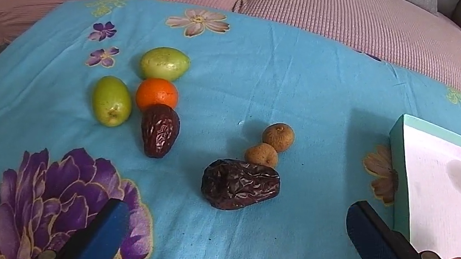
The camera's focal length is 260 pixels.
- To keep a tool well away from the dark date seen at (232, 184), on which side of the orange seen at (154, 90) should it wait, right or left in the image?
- Left.
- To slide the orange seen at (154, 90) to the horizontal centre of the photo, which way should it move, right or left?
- Right.
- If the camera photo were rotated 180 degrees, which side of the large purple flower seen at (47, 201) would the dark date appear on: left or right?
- Left.
